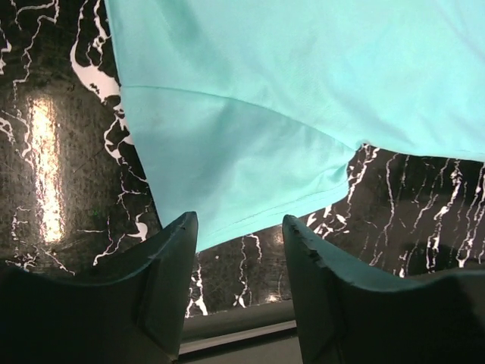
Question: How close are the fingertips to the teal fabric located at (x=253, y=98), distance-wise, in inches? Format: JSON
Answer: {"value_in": 3.8}

